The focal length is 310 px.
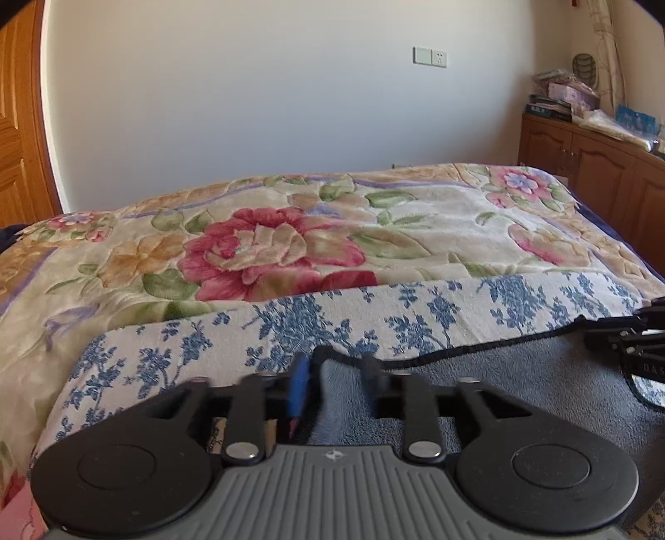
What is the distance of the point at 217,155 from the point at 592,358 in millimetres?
1436

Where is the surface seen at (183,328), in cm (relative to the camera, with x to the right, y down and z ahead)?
(-13.9, 3.7, 25.9)

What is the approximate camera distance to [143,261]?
0.403 m

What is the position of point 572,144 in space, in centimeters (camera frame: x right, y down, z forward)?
(107.4, -64.8, 97.7)

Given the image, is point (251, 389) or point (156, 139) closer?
point (251, 389)

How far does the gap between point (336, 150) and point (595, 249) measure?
114.5 cm

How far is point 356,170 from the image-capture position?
1.374 m

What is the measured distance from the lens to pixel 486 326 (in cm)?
25.4

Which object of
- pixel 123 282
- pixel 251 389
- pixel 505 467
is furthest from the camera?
pixel 123 282

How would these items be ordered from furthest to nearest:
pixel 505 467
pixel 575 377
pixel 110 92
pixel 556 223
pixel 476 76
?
pixel 476 76
pixel 110 92
pixel 556 223
pixel 575 377
pixel 505 467

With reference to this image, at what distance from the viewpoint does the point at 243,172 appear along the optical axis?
129.7 cm

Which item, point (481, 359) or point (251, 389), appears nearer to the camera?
point (251, 389)

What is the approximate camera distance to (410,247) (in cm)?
42.3

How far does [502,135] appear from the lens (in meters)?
1.322

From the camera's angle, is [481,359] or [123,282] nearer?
[481,359]

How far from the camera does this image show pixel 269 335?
0.253 meters

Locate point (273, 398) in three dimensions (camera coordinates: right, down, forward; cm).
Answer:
(-1.8, 3.3, 8.6)

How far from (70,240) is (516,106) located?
6.216 ft

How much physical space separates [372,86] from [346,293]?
1.247 metres

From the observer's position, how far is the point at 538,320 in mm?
257

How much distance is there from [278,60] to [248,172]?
20.96 inches

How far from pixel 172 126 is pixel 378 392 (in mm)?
1463

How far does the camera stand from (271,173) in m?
1.324
